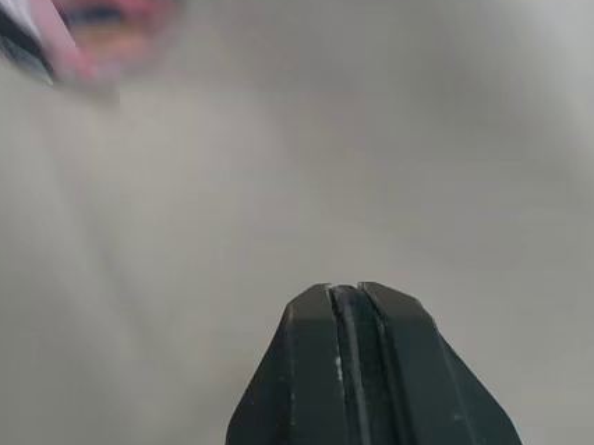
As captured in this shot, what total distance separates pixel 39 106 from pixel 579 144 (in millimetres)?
183

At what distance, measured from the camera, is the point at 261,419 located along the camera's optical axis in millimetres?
64

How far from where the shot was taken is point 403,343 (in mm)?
68

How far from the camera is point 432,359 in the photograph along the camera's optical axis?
6.7 cm

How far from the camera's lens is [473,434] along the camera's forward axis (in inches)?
2.35

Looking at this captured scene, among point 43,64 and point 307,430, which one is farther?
point 43,64

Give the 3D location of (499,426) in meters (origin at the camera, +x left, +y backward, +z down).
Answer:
(-0.024, -0.063, 0.024)

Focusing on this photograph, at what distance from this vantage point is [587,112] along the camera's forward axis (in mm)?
189

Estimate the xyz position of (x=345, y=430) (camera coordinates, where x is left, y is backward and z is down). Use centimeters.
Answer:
(-0.5, -5.9, 2.3)

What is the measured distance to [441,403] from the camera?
6.1cm

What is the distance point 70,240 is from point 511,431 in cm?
14.9

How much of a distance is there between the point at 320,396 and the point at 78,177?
0.471 feet

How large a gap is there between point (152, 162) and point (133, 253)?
31mm

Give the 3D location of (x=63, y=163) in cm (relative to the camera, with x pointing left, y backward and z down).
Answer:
(7.7, -18.1, -1.9)

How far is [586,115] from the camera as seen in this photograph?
18.8 cm

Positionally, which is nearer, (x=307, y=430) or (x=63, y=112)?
(x=307, y=430)

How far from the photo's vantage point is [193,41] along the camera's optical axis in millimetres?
195

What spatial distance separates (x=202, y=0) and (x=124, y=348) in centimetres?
12.4

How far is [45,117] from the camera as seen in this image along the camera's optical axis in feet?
0.608
